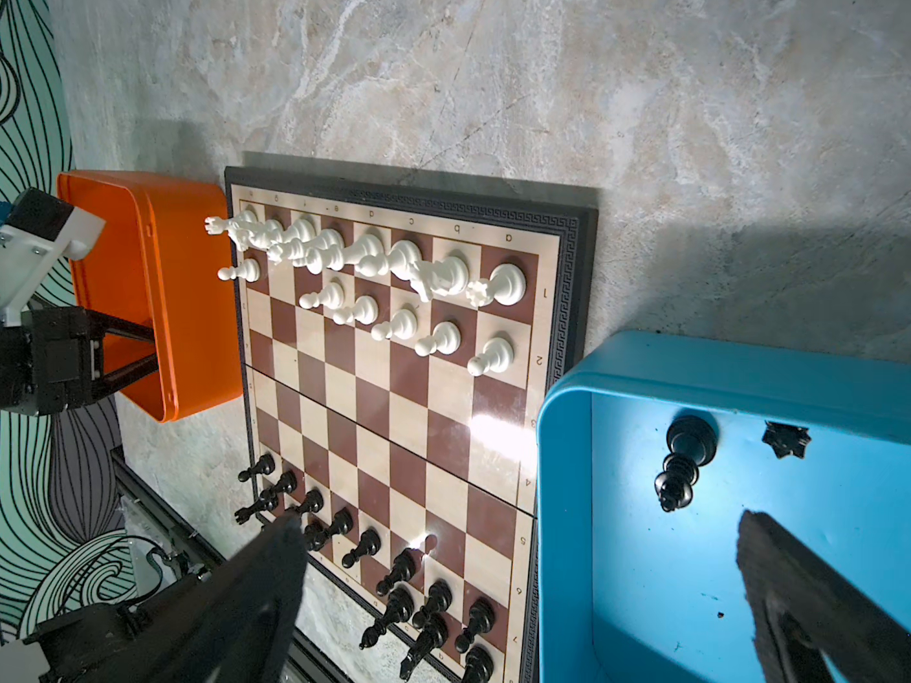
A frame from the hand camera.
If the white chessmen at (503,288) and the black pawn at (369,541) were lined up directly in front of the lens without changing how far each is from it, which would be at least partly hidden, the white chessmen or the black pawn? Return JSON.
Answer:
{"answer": "the black pawn"}
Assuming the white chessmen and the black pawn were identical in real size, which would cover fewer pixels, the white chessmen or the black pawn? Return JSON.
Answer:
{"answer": "the black pawn"}
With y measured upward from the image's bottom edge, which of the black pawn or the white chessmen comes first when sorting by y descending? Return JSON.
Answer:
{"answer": "the white chessmen"}
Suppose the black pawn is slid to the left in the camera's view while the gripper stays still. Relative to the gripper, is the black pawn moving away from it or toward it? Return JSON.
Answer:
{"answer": "away from it"}
